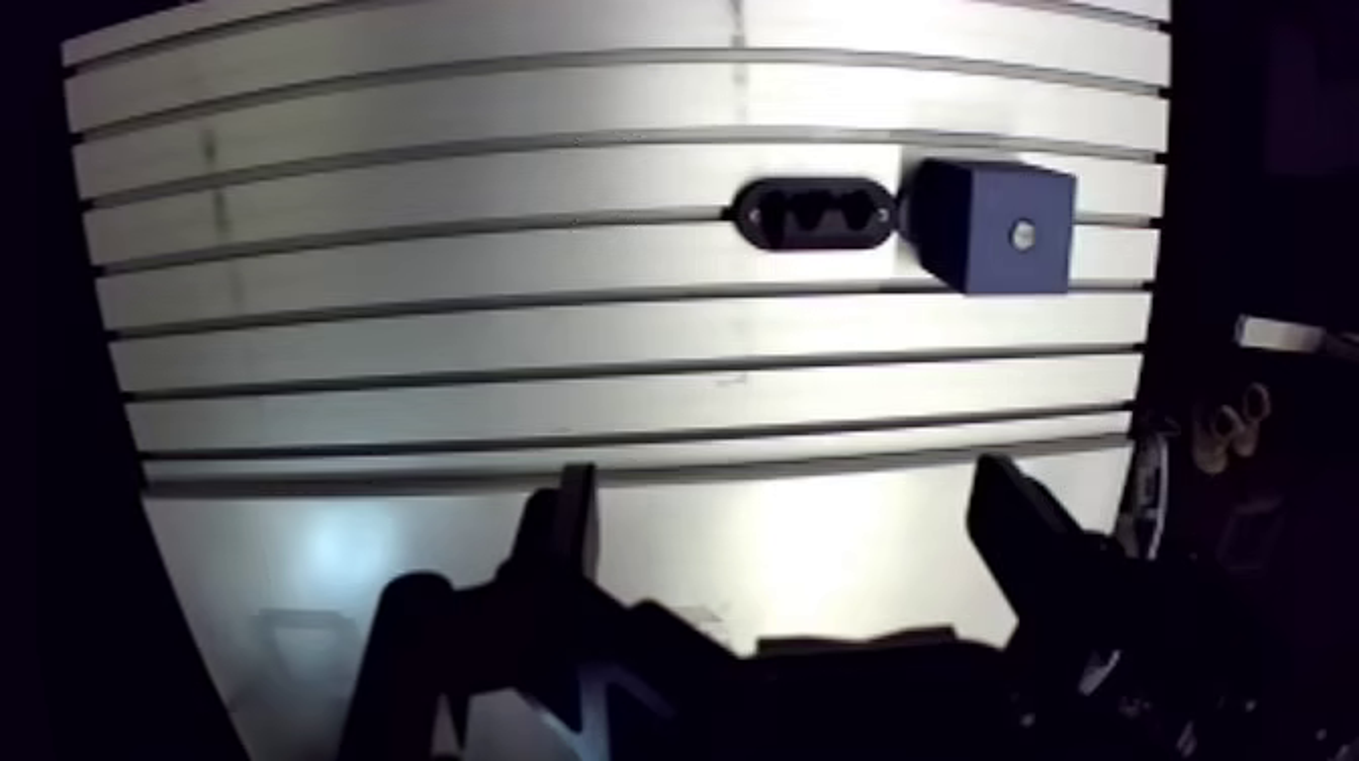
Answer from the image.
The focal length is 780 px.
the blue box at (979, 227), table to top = 7.1 centimetres
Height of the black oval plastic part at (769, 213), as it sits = 3.1 centimetres
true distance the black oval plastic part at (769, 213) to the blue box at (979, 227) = 12.8 centimetres
